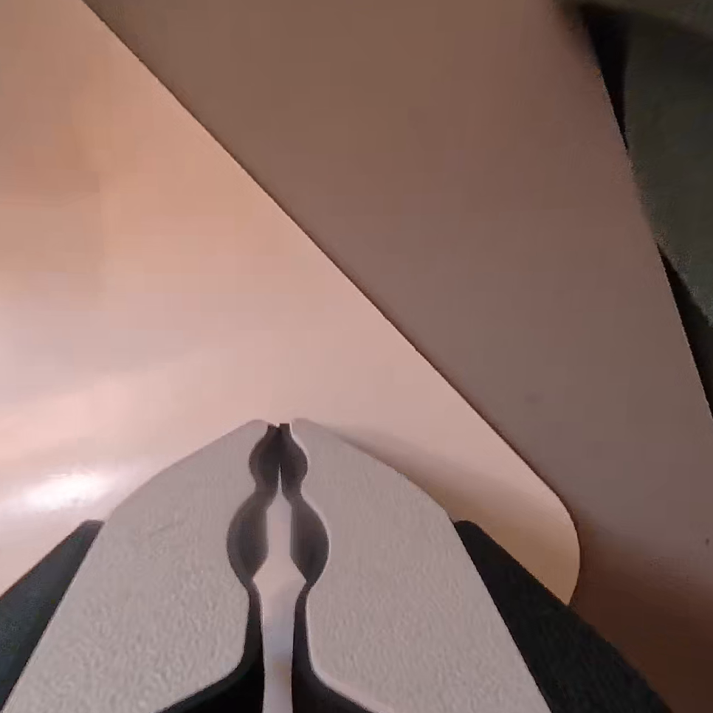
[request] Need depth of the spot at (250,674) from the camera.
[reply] 6.5 centimetres
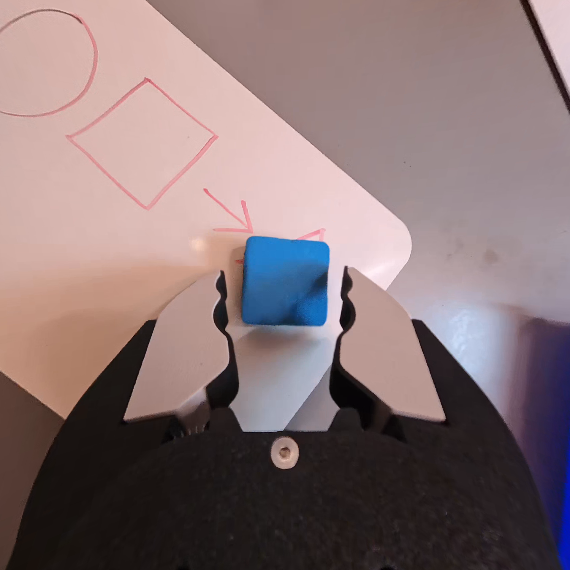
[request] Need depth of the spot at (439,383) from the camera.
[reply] 6.7 centimetres
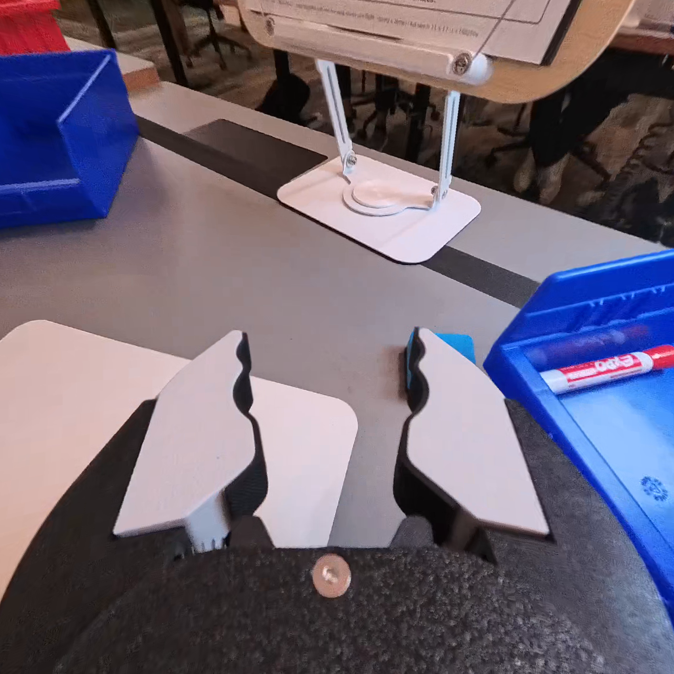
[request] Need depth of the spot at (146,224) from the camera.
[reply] 39.0 centimetres
